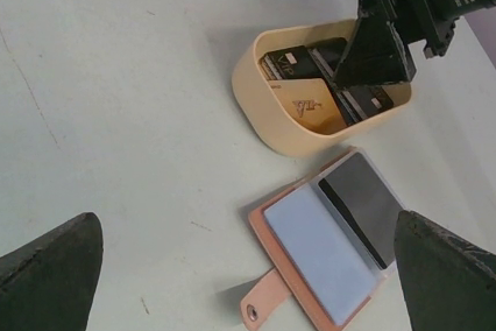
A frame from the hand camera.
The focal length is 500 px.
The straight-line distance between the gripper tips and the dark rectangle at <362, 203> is 0.268 metres.
